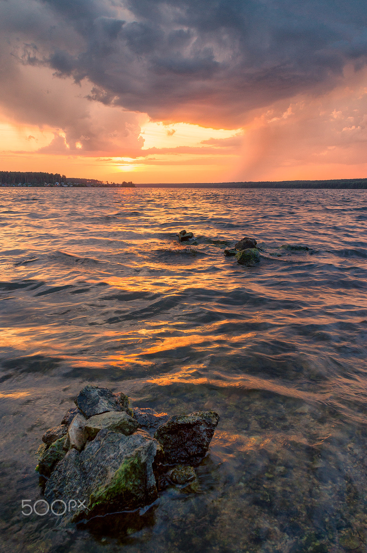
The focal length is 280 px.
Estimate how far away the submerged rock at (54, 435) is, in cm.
278.1
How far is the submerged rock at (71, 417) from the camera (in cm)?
292.4
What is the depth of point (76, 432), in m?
2.580
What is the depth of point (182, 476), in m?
2.623
